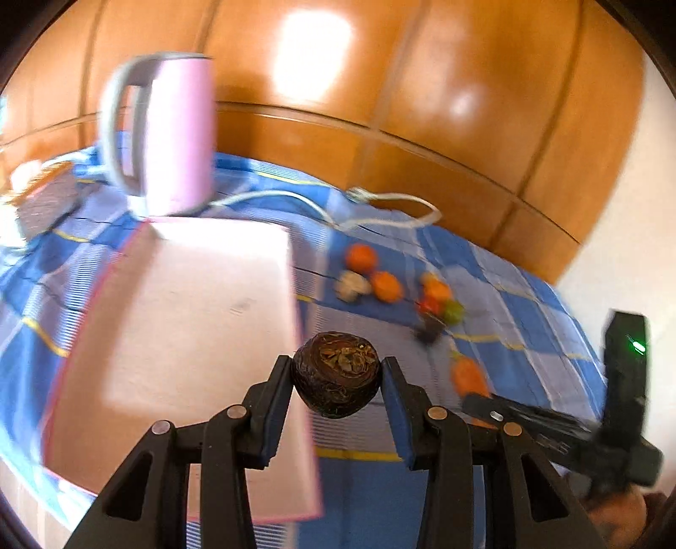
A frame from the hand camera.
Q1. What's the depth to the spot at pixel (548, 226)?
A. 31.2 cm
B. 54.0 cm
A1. B

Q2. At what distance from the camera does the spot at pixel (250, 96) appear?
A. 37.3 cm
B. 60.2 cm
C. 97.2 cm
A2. A

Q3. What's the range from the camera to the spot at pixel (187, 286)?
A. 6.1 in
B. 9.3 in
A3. B

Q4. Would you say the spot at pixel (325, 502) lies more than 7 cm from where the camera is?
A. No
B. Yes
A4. B

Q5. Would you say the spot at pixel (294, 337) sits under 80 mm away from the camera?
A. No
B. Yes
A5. A

